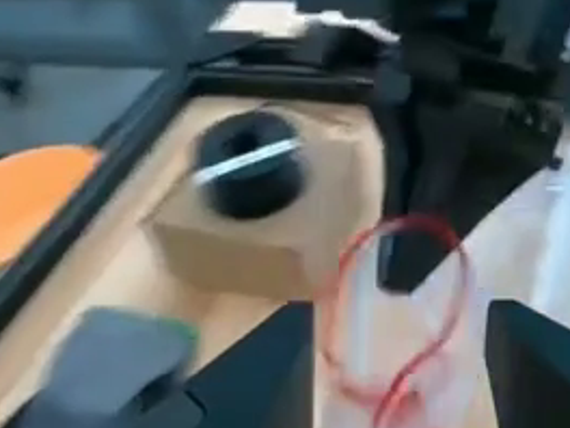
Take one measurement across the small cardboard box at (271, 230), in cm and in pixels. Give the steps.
Real size ≈ 13.1 cm
Opposite edges: (164, 261), (357, 206)
Size in pixels = √((357 - 164)² + (261 - 206)²) = 201 px
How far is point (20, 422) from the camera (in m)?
0.372
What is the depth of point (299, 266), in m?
0.411
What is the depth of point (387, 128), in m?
0.271
